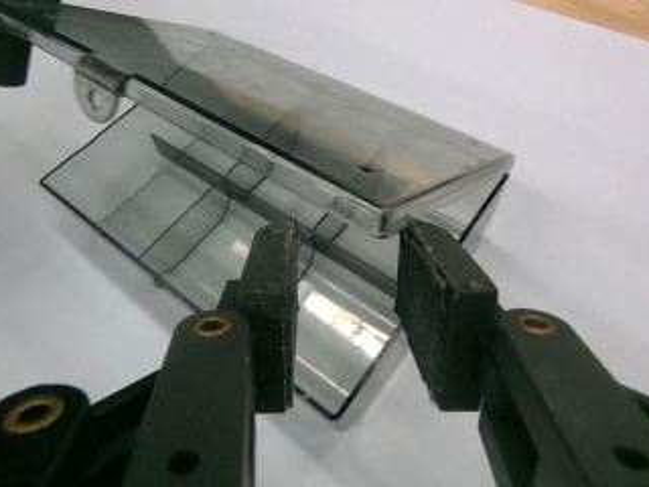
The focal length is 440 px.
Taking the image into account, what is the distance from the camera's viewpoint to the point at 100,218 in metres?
0.250

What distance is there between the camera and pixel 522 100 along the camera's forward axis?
267 mm

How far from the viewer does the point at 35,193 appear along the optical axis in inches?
10.75

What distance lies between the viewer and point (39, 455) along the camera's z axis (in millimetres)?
50

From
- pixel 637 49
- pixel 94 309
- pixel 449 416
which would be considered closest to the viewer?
pixel 449 416

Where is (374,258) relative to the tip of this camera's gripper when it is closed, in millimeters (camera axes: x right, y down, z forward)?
(16, 1, 104)

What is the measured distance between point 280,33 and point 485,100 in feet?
0.536

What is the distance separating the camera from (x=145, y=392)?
0.214 feet

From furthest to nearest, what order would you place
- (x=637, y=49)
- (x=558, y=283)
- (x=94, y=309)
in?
(x=637, y=49)
(x=94, y=309)
(x=558, y=283)

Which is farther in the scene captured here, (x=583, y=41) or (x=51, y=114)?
(x=51, y=114)

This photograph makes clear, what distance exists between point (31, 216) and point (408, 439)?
0.246m

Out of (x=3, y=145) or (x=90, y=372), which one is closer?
(x=90, y=372)

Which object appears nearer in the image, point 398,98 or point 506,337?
point 506,337

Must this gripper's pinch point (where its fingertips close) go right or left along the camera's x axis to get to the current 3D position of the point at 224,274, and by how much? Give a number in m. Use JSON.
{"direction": "left", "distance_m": 0.059}

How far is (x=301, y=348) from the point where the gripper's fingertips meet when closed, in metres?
0.096

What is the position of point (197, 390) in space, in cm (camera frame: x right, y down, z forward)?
(-1.7, 1.9, 5.8)

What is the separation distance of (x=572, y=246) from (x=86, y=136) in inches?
11.92

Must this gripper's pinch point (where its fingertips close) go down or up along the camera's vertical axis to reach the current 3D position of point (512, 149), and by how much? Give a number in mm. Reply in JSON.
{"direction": "up", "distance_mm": 60}

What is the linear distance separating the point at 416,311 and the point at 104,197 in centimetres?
21.4

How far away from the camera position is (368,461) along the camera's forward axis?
173 millimetres

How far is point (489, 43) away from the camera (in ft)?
0.980

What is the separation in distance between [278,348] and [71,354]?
0.596ft

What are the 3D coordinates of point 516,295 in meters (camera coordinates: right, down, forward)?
(0.088, 0.024, 0.203)

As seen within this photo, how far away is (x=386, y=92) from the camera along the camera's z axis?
284 millimetres

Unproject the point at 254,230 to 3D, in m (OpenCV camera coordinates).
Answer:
(-0.037, -0.007, 0.234)

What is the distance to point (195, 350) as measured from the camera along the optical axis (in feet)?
0.215

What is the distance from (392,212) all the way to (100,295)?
0.193 meters
